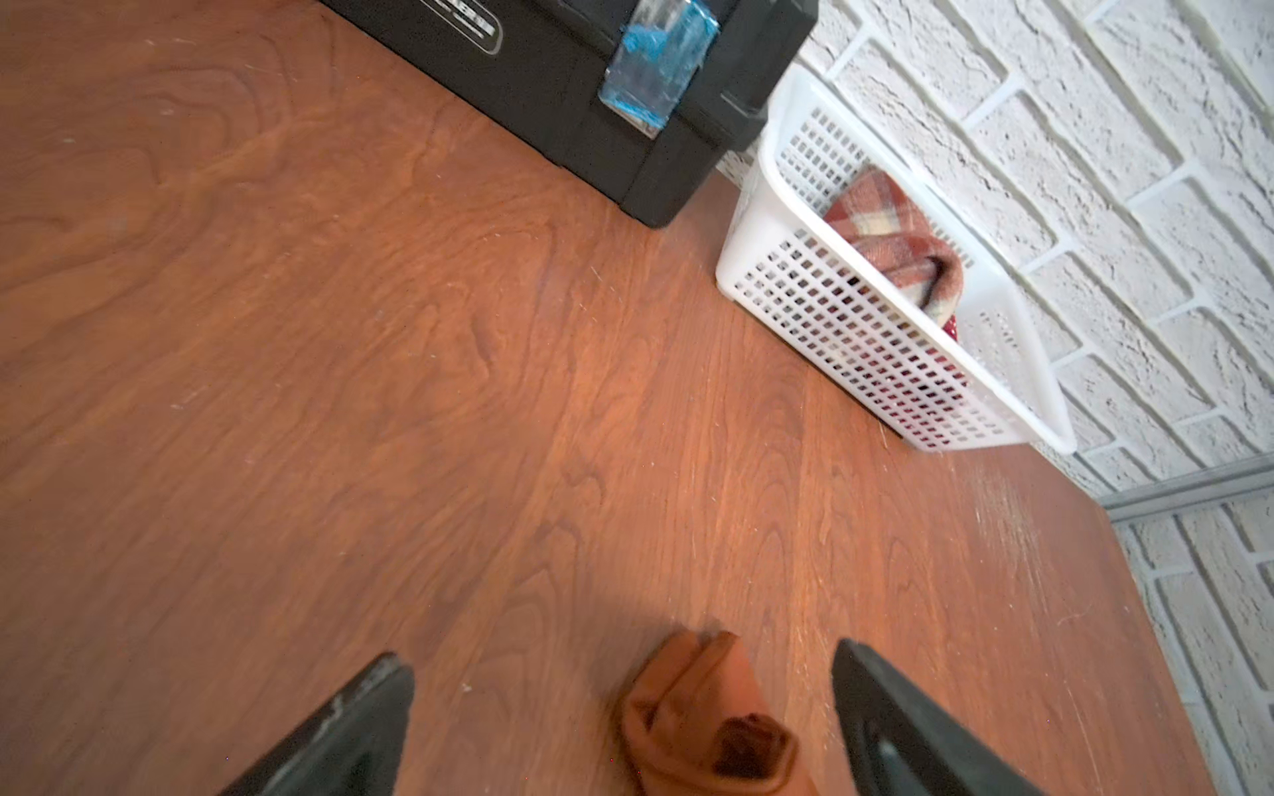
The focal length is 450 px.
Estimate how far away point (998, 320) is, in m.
0.490
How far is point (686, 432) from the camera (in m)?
0.298
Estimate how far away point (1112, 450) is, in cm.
63.1
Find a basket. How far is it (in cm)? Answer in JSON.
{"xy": [971, 393], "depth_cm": 35.5}
